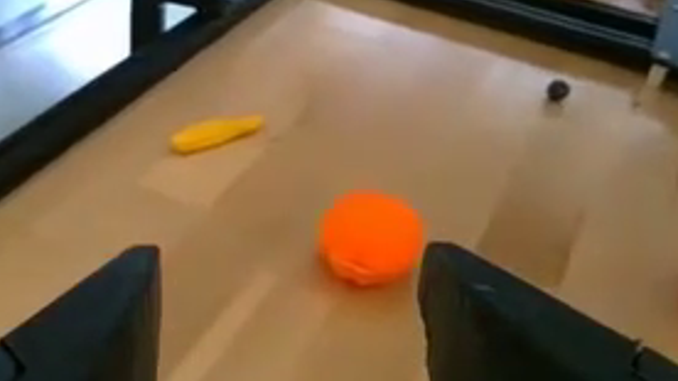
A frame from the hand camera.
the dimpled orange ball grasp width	2.0 in
